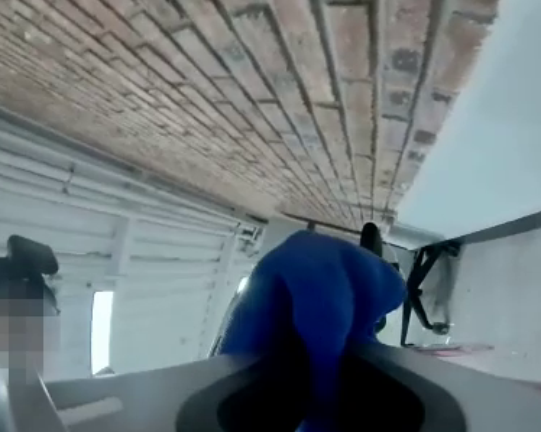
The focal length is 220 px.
Let me know the depth of pixel (x=171, y=153).
(A) 4.723 m
(B) 1.059 m
(C) 2.869 m
(D) 1.743 m
B
Quick one: pixel (x=436, y=282) or pixel (x=397, y=85), which is farther out from the camera?
(A) pixel (x=397, y=85)
(B) pixel (x=436, y=282)
B
Which is more close to camera, pixel (x=456, y=202) or pixel (x=233, y=201)?
(A) pixel (x=456, y=202)
(B) pixel (x=233, y=201)
A
